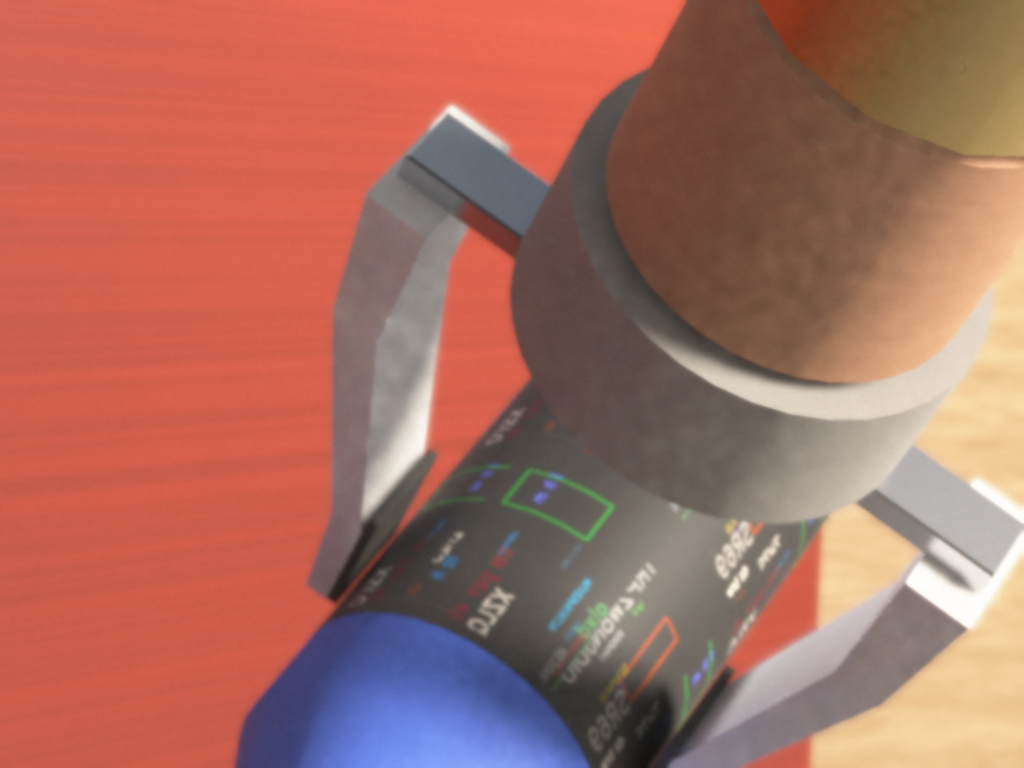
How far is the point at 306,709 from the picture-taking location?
582mm

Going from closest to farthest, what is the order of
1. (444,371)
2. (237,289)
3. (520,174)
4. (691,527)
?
(520,174), (691,527), (237,289), (444,371)

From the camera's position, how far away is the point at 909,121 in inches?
17.59

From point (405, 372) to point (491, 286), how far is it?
1.640 feet

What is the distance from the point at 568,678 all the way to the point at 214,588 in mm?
388

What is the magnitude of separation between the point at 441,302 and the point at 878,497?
0.318 feet

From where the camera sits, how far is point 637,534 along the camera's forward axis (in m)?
0.61

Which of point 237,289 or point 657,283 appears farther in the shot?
point 237,289

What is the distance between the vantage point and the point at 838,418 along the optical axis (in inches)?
19.48

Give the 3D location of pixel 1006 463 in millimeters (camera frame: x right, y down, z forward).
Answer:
(491, 79, 3199)

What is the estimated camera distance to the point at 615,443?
1.672 ft

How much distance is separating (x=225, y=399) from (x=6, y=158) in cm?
12.2

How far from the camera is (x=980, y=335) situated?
1.689ft

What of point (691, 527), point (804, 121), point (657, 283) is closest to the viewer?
point (804, 121)

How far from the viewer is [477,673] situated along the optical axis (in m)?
0.58

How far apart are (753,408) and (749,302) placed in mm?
19

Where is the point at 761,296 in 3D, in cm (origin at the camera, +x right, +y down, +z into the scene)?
(3.7, -1.3, 48.1)

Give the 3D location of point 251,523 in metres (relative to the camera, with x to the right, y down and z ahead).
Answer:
(-0.079, 0.042, 0.980)

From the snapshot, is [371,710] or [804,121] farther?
[371,710]

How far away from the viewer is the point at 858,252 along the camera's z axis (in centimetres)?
46.9

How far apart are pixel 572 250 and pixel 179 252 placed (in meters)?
0.45

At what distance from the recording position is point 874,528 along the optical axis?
3.15m
